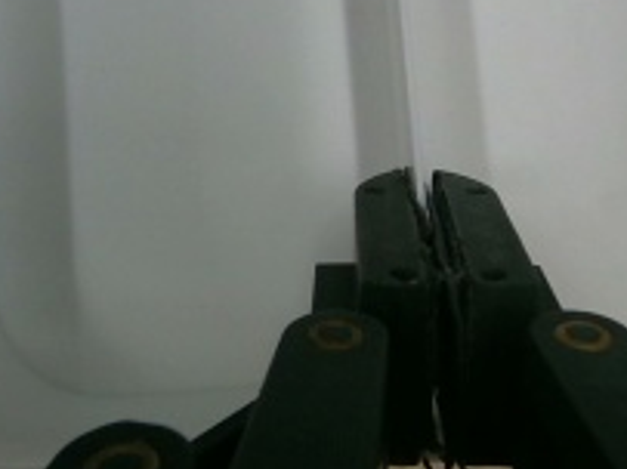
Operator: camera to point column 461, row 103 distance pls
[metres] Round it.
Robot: Depth: 0.19 m.
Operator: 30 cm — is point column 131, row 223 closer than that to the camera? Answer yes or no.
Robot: yes
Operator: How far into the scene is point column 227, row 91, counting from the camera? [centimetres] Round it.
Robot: About 20 cm from the camera.
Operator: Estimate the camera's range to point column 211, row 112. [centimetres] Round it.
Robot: 20 cm.
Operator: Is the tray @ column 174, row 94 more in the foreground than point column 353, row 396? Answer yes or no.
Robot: no
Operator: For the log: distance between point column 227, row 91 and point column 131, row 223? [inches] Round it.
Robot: Best guess: 2 in.
